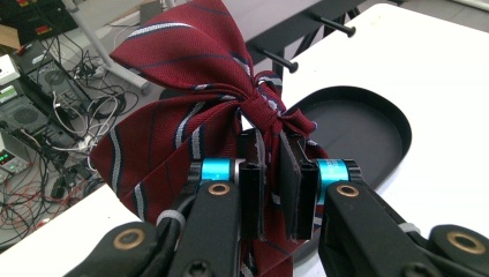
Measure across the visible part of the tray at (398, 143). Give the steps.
Actual span ≈ 14.9 cm
Edge pixels: (320, 90), (396, 166)
Apparent span = √((396 − 320)² + (166 − 90)²) = 107 px
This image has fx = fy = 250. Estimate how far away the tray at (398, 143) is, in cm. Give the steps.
Distance from the camera = focal length × actual span ÷ apparent span = 250 × 14.9 ÷ 107 = 34.8 cm
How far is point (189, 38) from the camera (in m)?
0.09
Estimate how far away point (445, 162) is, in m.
0.31
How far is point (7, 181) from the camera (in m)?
1.29
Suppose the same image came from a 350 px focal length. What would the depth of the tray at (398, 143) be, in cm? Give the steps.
Distance from the camera = focal length × actual span ÷ apparent span = 350 × 14.9 ÷ 107 = 48.7 cm
